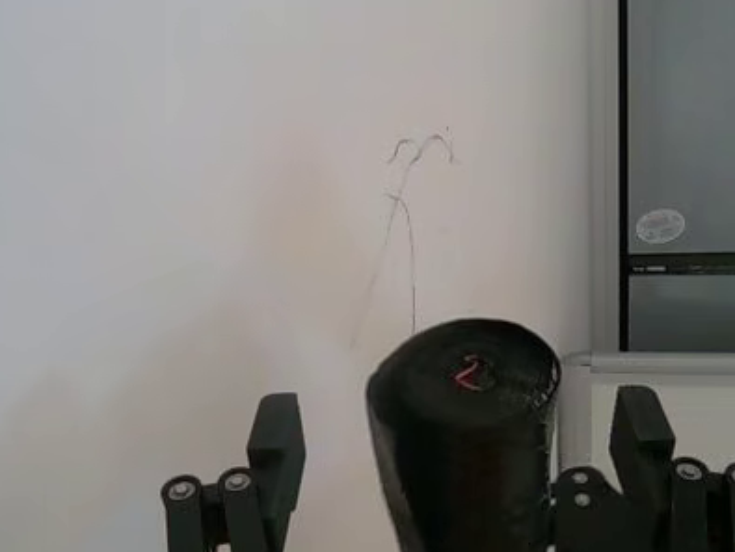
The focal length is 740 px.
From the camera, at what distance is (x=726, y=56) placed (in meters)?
1.116

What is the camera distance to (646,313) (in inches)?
48.50

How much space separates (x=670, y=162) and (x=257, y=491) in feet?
3.816

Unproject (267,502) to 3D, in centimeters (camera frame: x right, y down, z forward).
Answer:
(-2.2, 4.9, 15.8)

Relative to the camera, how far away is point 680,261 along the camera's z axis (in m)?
1.198

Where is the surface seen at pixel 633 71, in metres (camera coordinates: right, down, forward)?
(0.430, -0.330, 1.174)

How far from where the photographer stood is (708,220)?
116.5cm

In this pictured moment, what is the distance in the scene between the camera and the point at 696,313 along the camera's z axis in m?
1.200

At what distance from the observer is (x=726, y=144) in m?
1.135

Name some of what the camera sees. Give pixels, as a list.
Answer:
- garbage bag [462,445]

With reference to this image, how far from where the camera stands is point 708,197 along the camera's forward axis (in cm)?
115.8

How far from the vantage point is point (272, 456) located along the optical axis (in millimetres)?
166
